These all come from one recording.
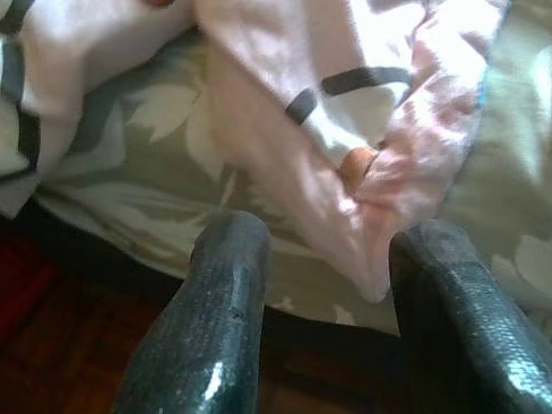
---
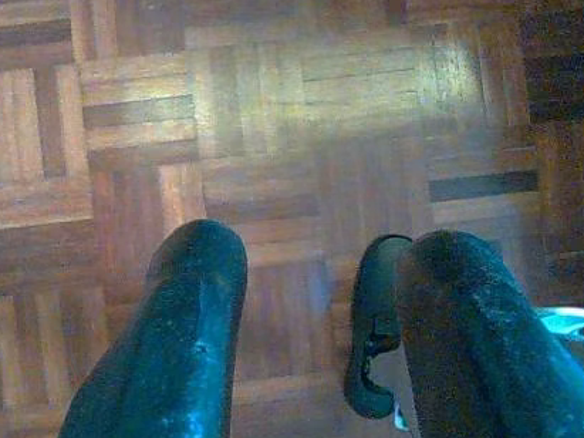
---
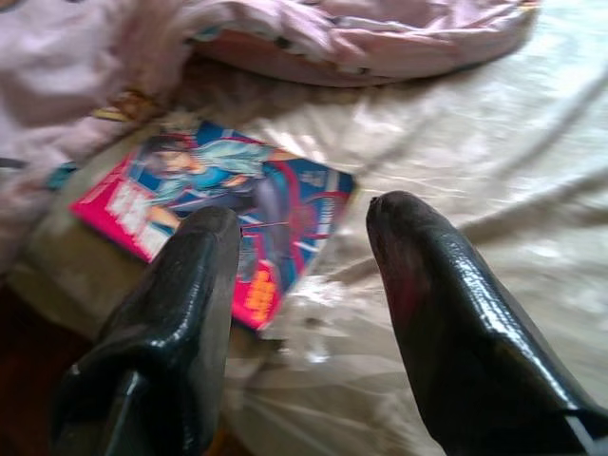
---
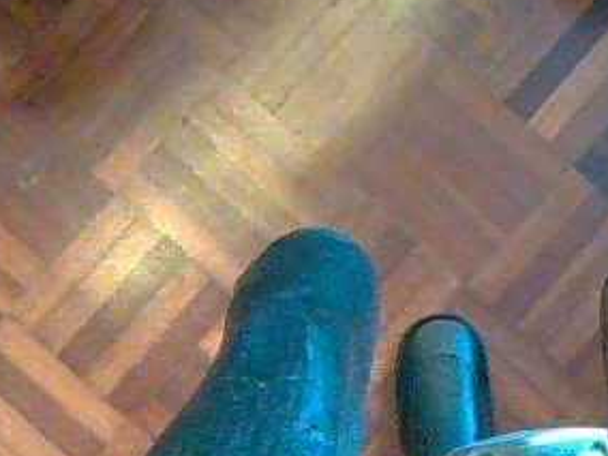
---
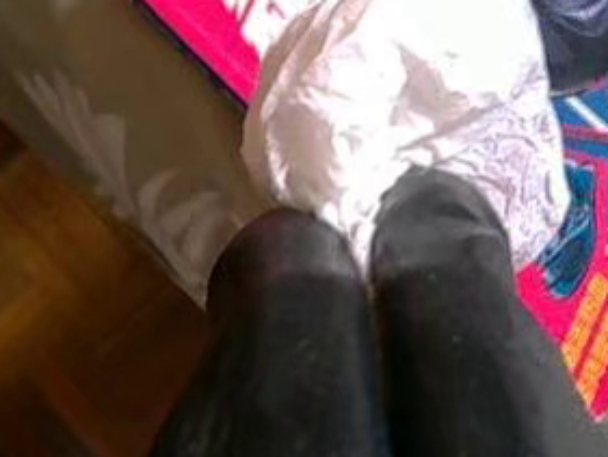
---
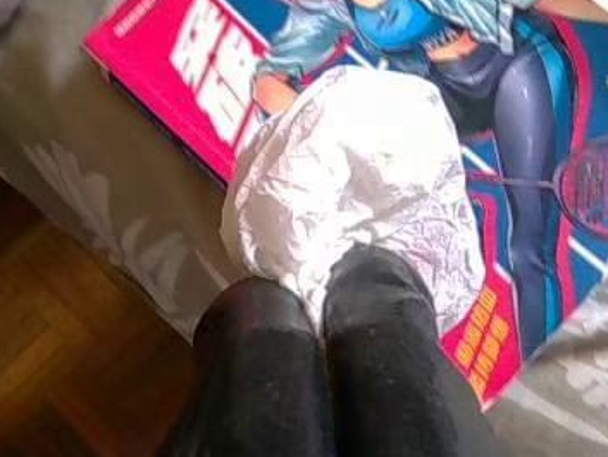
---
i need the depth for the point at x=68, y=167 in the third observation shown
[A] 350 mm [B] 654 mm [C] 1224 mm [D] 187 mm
[A]
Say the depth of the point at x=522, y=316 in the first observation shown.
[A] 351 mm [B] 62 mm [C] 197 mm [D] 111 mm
[B]
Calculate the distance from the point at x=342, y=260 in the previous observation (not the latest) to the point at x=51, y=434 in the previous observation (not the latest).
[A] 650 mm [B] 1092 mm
[A]
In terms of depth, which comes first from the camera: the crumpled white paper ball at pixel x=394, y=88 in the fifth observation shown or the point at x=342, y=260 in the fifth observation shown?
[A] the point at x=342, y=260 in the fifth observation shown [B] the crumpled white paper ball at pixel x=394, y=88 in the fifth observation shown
[A]
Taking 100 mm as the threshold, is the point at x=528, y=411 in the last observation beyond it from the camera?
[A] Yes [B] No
[A]
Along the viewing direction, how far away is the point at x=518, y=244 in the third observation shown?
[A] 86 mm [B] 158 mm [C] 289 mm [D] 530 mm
[C]
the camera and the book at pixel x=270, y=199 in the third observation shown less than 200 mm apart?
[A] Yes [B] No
[B]
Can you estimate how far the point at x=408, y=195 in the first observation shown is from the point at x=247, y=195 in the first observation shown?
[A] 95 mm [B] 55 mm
[A]
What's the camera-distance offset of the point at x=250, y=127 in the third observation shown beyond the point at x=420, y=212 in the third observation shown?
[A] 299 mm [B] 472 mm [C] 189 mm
[A]
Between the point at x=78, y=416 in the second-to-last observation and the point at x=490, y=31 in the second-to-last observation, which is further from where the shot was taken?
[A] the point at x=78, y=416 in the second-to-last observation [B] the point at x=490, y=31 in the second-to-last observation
[A]
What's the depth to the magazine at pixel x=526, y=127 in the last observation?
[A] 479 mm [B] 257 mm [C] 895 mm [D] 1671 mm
[B]
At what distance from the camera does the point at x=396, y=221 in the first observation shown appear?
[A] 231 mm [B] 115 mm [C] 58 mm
[A]
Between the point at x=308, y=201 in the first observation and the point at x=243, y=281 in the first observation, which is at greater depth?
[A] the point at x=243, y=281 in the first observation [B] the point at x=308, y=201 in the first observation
[B]
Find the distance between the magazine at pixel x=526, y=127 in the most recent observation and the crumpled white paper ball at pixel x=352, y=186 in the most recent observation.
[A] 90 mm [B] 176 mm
[B]
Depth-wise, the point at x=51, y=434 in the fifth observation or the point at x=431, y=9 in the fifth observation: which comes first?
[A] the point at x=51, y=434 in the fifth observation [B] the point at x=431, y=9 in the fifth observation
[B]
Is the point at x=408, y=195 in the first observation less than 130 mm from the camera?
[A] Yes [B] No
[B]
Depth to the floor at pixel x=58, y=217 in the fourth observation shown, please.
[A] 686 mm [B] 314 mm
[A]
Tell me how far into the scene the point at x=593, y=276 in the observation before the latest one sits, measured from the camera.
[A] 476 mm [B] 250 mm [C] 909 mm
[B]
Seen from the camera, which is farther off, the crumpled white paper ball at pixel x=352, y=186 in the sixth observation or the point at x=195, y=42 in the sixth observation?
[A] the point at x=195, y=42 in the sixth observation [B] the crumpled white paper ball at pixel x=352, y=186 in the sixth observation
[A]
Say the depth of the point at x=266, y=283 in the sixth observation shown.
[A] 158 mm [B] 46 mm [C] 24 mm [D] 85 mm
[D]
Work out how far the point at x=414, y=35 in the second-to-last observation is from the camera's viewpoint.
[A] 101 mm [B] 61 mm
[A]
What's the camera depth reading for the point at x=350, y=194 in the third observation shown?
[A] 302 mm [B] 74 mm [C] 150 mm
[A]
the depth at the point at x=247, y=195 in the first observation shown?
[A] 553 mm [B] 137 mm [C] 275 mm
[C]
